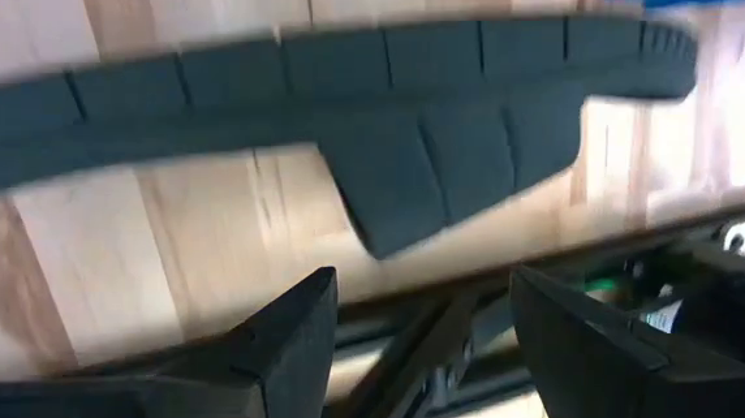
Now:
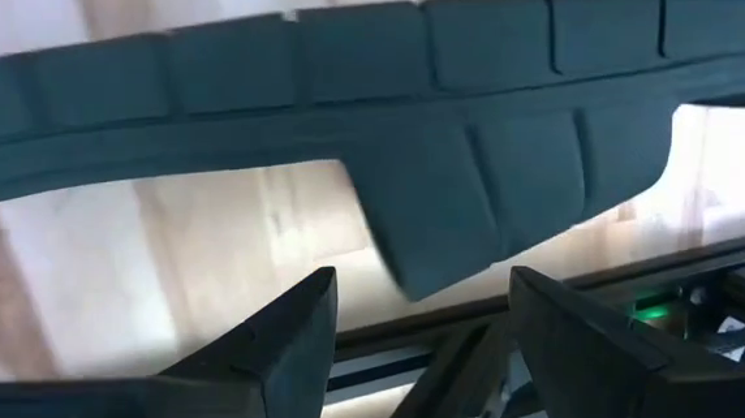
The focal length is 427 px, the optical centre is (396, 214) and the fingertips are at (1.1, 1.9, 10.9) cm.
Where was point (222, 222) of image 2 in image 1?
[216, 209]
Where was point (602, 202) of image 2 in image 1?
[529, 177]
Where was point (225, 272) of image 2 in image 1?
[220, 255]
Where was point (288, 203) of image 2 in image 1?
[275, 191]
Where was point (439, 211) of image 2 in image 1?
[398, 185]
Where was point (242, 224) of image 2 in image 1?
[235, 211]
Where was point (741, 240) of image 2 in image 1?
[680, 220]
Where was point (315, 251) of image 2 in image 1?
[301, 232]
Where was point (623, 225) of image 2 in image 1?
[575, 208]
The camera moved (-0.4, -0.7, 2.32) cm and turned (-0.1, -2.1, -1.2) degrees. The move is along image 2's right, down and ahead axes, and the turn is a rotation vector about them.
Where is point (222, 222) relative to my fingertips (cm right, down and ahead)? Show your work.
Same point in image 1: (216, 209)
Lens distortion: small
Without the rotation = (216, 209) rotated by (0.1, 2.1, 1.2) degrees = (234, 205)
Disparity in y = 205 - 222 = -17 px
Pixels from centre = 205 - 214 = -9 px
Depth = (focal length × move down - pixels from centre × move ahead) / disparity = (427 × (-0.7) - (-9) × 2.32) / (-17) = (-298.9 - (-20.88)) / (-17) = -278.02 / (-17) = 16.4 cm
Right of the camera = (x - centre x) × depth / focal length = (222 - 396) × 16.4 / 427 = -6.7 cm
Down from the camera = (y - centre y) × depth / focal length = (222 - 214) × 16.4 / 427 = 0.3 cm
From the fingertips = (right, down, depth) - fingertips = (-6.7, 0.3, 16.4) - (1.1, 1.9, 10.9) = (-7.8, -1.6, 5.5) cm
Between the fingers? no
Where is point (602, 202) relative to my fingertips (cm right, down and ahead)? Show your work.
Same point in image 1: (529, 177)
Lens distortion: small
Without the rotation = (529, 177) rotated by (0.1, 2.1, 1.2) degrees = (547, 179)
Disparity in x = 547 - 602 = -55 px
Pixels from centre = 547 - 396 = 151 px
Depth = (focal length × move right - pixels from centre × move ahead) / disparity = (427 × (-0.4) - 151 × 2.32) / (-55) = (-170.8 - 350.32) / (-55) = -521.12 / (-55) = 9.5 cm
Right of the camera = (x - centre x) × depth / focal length = (602 - 396) × 9.5 / 427 = 4.6 cm
Down from the camera = (y - centre y) × depth / focal length = (202 - 214) × 9.5 / 427 = -0.3 cm
From the fingertips = (right, down, depth) - fingertips = (4.6, -0.3, 9.5) - (1.1, 1.9, 10.9) = (3.5, -2.2, -1.4) cm
Between the fingers? no
